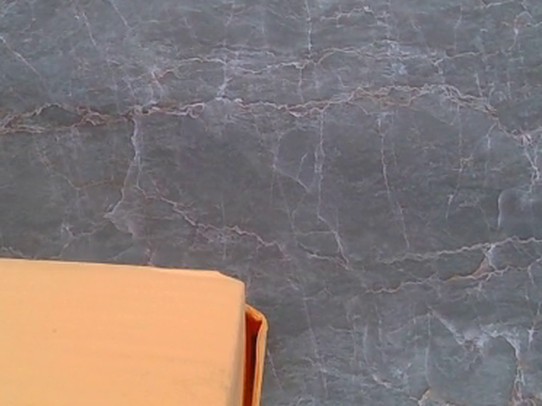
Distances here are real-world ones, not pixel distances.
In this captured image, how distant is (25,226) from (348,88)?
0.133 m

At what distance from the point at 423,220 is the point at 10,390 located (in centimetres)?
16.3

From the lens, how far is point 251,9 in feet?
0.750

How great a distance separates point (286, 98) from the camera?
22.1 cm

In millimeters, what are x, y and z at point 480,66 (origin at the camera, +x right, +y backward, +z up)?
(79, -224, 51)

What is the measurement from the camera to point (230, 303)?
0.096 metres

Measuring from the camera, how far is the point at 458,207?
213 millimetres

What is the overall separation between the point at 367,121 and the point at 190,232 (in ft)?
0.257

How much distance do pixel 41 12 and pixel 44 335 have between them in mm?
180

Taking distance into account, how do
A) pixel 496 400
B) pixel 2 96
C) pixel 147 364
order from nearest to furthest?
pixel 147 364 < pixel 496 400 < pixel 2 96

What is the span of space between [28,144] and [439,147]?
15.6 centimetres

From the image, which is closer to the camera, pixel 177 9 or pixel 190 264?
pixel 190 264

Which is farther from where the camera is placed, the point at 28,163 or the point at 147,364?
the point at 28,163

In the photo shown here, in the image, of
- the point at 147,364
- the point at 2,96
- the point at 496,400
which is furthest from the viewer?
the point at 2,96

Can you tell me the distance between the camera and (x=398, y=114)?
0.722ft

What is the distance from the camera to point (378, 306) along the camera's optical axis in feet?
0.671

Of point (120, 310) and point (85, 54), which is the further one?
point (85, 54)

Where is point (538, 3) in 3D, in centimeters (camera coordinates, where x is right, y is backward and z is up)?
(10.2, -23.0, 7.6)

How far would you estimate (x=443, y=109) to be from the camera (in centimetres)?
22.0

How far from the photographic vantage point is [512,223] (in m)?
0.212

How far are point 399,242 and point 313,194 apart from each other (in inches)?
1.40

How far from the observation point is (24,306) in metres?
0.092

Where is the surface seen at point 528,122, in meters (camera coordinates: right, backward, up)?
(0.095, -0.220, 0.029)
